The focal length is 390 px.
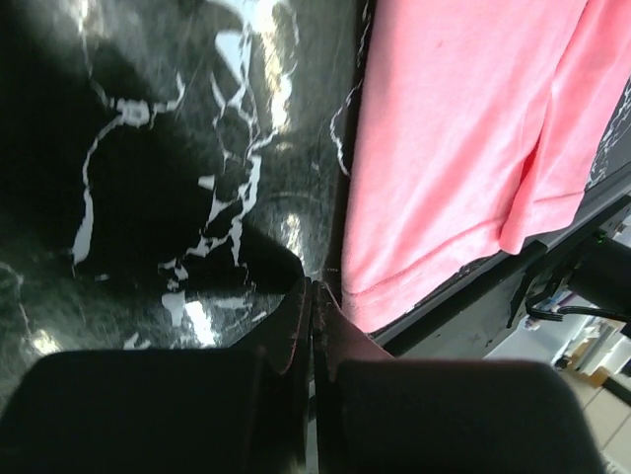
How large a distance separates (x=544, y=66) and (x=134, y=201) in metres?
0.174

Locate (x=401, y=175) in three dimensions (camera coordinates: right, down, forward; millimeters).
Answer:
(31, -24, 141)

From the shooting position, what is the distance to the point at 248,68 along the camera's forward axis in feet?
0.309

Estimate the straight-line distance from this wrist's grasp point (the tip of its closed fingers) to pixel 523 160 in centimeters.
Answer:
13.6

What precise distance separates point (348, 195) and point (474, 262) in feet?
0.515

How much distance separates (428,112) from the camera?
0.132 metres

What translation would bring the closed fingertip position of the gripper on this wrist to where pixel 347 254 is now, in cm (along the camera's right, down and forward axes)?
(1.4, -1.4, 0.4)

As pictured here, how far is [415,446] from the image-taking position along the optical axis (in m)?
0.029

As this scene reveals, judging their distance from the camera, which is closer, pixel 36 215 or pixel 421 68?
pixel 36 215

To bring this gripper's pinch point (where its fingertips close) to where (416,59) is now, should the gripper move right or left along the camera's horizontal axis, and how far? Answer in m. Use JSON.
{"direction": "right", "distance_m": 0.032}

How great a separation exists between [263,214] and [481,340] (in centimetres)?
29.4

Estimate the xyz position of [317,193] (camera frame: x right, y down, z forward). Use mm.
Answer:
(0, -16, 131)

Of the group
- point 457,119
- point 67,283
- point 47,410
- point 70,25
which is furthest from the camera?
point 457,119

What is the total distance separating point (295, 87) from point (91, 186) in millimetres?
57

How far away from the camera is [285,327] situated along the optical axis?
95 mm

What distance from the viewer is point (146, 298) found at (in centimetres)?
11.1

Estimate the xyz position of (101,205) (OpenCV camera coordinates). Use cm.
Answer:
(-5.1, -0.8, 9.0)

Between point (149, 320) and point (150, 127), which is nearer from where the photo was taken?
point (150, 127)

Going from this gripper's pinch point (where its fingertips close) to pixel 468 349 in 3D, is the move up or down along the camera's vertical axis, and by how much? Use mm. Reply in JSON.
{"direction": "down", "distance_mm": 76}

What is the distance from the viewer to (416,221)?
167mm

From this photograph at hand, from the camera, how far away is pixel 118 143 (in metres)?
0.085

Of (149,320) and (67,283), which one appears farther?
(149,320)

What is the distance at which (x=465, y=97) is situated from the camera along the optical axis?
0.466 ft

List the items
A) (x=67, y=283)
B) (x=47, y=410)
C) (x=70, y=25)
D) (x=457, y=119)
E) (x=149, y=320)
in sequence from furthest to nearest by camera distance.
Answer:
(x=457, y=119), (x=149, y=320), (x=67, y=283), (x=70, y=25), (x=47, y=410)

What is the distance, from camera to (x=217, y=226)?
0.113 m

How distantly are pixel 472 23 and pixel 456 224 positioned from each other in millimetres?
97

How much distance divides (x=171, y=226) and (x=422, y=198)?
0.334 feet
